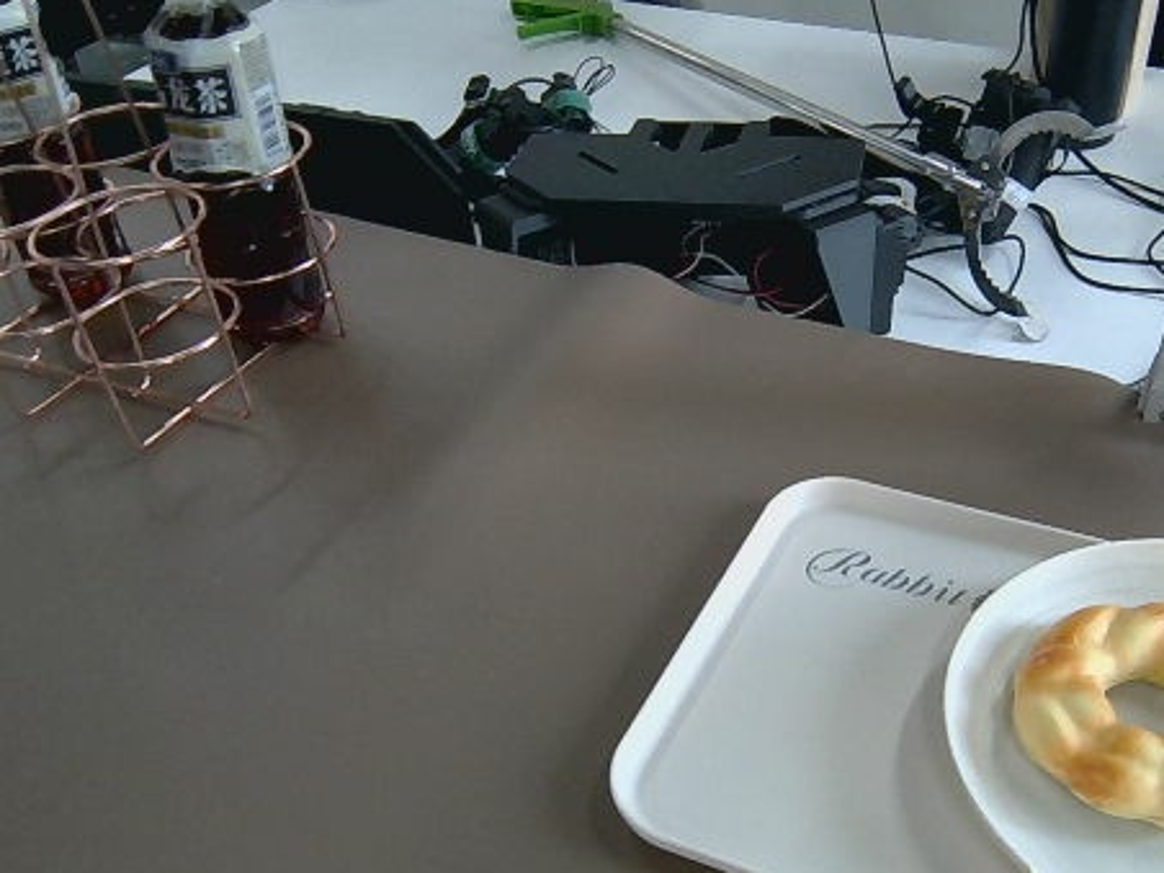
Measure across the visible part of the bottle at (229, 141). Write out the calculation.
True size ≈ 6.4 cm
Opposite edges: (169, 156), (287, 128)
Apparent size = sqrt((287 - 169)^2 + (156 - 128)^2) = 121 px
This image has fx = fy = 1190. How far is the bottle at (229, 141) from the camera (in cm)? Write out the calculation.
Depth = focal length * true size / apparent size = 1190 * 6.4 / 121 = 62.9 cm
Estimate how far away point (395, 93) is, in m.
1.249
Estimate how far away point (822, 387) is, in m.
0.665
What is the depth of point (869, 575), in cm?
55.6
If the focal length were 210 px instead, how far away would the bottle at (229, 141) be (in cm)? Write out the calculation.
Depth = focal length * true size / apparent size = 210 * 6.4 / 121 = 11.1 cm
